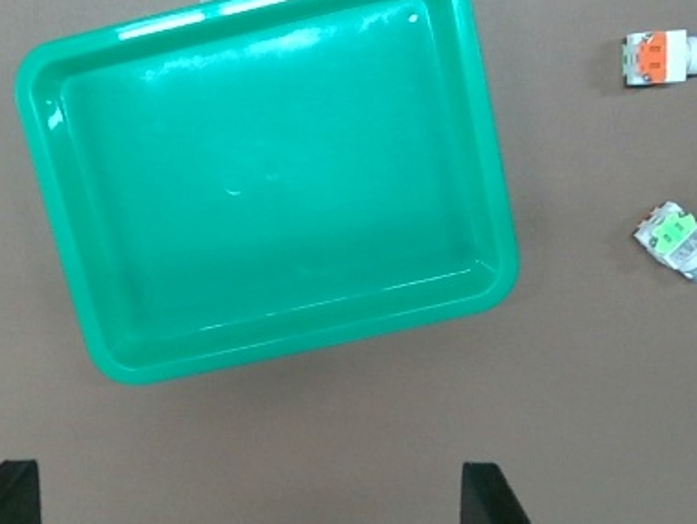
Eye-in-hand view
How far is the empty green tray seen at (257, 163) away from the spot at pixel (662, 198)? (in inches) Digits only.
12.3
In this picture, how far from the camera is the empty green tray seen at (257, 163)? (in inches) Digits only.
21.1
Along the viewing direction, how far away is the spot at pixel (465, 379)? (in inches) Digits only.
23.2
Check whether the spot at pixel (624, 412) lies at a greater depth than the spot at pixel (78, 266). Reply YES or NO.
YES
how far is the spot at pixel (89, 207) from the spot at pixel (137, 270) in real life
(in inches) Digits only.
2.4
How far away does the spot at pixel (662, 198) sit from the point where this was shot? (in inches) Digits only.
22.2
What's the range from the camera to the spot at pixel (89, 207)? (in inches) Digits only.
21.0
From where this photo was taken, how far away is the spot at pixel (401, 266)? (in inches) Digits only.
22.1
